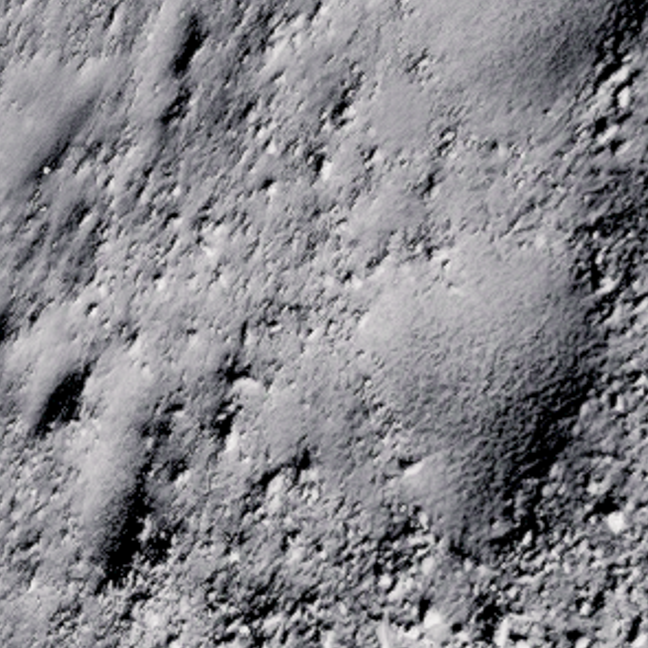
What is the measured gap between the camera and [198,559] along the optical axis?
3.36 m

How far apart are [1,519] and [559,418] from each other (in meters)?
3.66

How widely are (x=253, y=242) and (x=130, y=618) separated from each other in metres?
1.93

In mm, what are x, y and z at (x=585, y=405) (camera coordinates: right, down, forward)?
(830, 243, 2363)

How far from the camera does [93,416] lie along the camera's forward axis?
13.4 ft

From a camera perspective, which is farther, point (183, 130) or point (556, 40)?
point (183, 130)

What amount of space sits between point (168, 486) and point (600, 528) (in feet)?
6.81

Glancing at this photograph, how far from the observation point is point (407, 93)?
2999 mm

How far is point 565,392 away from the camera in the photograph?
241 centimetres

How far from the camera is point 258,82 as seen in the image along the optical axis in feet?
12.0

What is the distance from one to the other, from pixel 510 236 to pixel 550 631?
4.22 feet

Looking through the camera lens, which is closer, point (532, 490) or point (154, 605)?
point (532, 490)

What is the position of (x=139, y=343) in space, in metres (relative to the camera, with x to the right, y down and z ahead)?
(-1.04, 0.09, 3.93)

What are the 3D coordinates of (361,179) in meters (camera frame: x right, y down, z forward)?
(0.16, -0.66, 3.09)

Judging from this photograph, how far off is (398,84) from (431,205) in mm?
622

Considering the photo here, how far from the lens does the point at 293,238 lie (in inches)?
130

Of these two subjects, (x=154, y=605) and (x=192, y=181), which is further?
(x=192, y=181)

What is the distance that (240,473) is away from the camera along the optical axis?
10.8 ft

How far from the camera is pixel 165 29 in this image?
433cm

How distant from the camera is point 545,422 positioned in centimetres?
244

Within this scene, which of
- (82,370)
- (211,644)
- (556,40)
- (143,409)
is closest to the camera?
(556,40)

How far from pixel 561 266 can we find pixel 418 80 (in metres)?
1.07

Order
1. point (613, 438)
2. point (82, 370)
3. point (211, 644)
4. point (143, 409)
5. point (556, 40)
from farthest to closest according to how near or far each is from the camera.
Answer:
point (82, 370) > point (143, 409) > point (211, 644) > point (556, 40) > point (613, 438)
